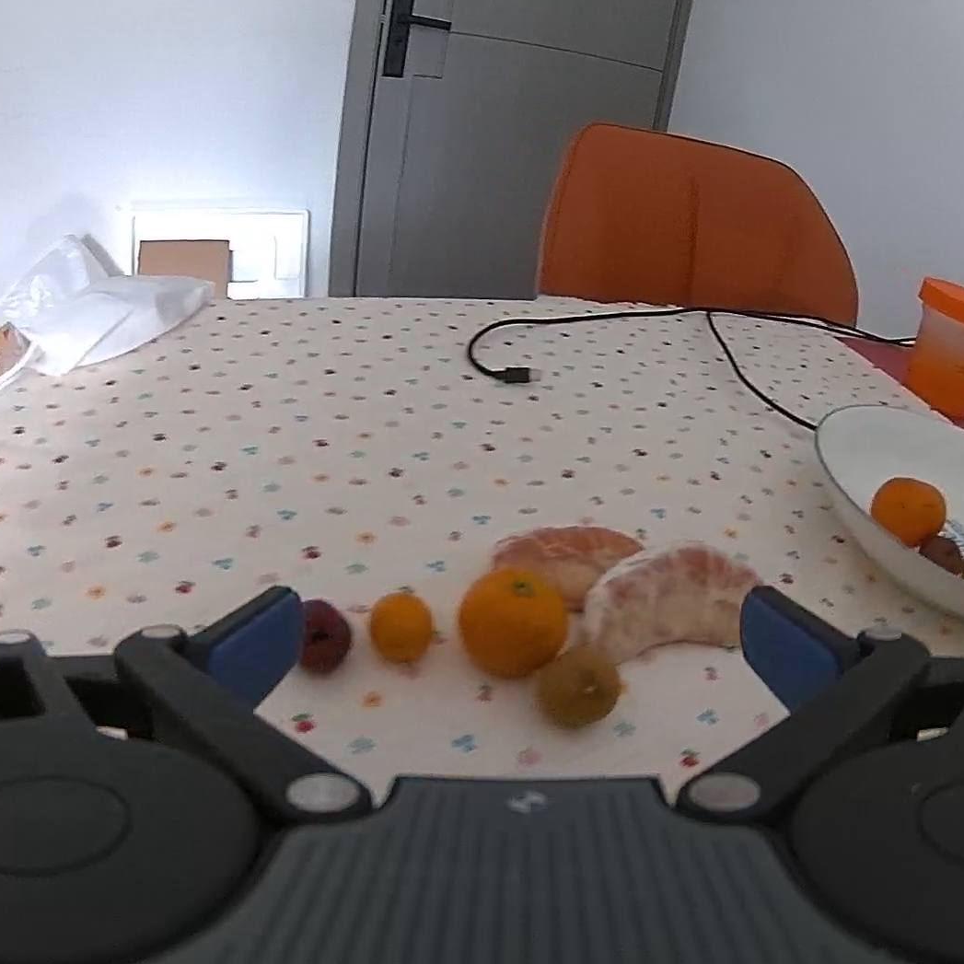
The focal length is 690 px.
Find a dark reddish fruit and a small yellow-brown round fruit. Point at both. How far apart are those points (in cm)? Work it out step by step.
Dark reddish fruit: at (326, 632), depth ≈ 21.8 cm
Small yellow-brown round fruit: at (581, 682), depth ≈ 21.3 cm
Gap in the image plane ≈ 8.6 cm
Depth gap = 21.8 - 21.3 = 0.5 cm
Total distance = √(gap in the image plane² + depth gap²) = √(8.6² + 0.5²) = 8.6 cm
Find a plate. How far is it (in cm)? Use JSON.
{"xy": [867, 445], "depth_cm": 39.9}
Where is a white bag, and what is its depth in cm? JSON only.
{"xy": [80, 316], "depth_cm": 36.9}
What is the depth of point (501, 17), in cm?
151.4
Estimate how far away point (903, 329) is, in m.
1.107
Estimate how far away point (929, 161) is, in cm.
100.1
